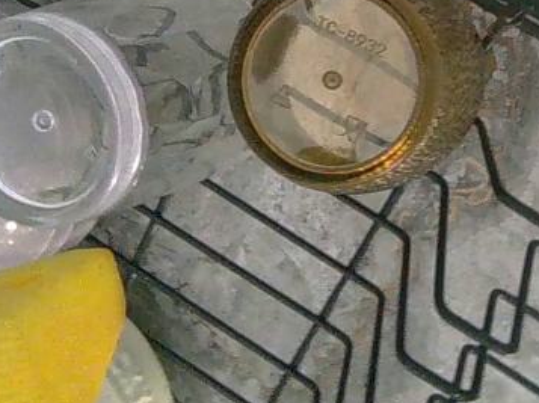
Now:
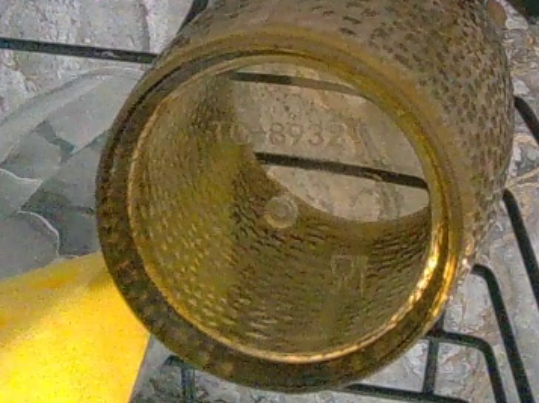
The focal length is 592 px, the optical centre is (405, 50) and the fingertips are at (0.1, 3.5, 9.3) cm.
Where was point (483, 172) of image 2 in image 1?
[447, 110]
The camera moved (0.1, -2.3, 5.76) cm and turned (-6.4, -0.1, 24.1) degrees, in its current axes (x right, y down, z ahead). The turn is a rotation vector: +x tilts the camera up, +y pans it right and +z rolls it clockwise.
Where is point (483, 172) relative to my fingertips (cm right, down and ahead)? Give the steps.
Match in image 1: (447, 110)
Lens distortion: small
Corrected for the turn = (447, 110) rotated by (6.4, 0.1, -24.1) degrees = (455, 23)
Parallax in y = 23 - 172 = -149 px
Pixels from centre = 23 - 50 = -27 px
Depth = (focal length * move down - pixels from centre * move ahead) / parallax = (592 * (-2.3) - (-27) * 5.76) / (-149) = (-1361.6 - (-155.52)) / (-149) = -1206.08 / (-149) = 8.1 cm
Right of the camera = (x - centre x) * depth / focal length = (483 - 405) * 8.1 / 592 = 1.1 cm
Down from the camera = (y - centre y) * depth / focal length = (172 - 50) * 8.1 / 592 = 1.7 cm
From the fingertips = (right, down, depth) - fingertips = (1.1, 1.7, 8.1) - (0.1, 3.5, 9.3) = (1.0, -1.8, -1.2) cm
Between the fingers? no
